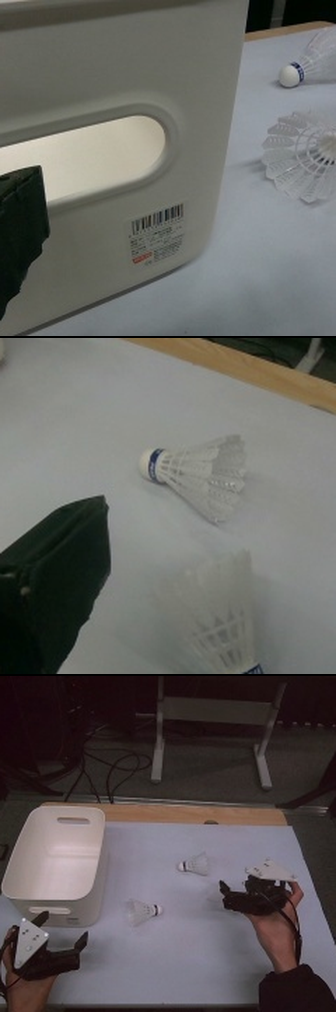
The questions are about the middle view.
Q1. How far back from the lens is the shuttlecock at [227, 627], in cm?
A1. 17.6 cm.

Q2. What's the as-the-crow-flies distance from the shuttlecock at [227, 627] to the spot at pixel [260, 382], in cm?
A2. 33.2 cm.

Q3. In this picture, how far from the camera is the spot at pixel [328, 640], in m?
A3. 0.207 m.

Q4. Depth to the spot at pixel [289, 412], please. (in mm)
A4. 349 mm.

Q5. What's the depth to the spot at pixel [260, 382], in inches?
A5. 16.5 in.

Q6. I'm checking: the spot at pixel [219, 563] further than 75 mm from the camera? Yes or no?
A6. Yes.

